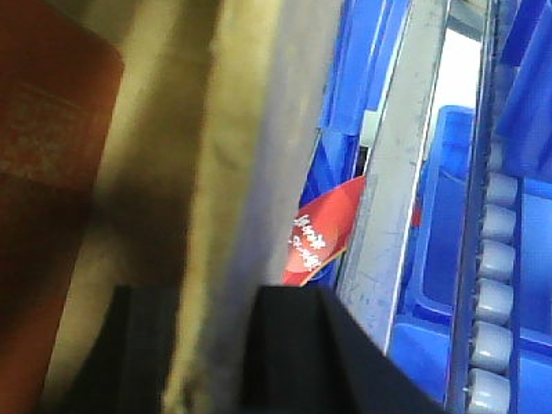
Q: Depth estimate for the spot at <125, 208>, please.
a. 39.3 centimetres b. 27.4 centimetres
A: b
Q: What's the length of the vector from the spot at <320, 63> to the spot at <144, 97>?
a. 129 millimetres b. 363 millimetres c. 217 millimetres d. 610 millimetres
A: a
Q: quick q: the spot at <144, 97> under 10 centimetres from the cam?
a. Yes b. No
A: b
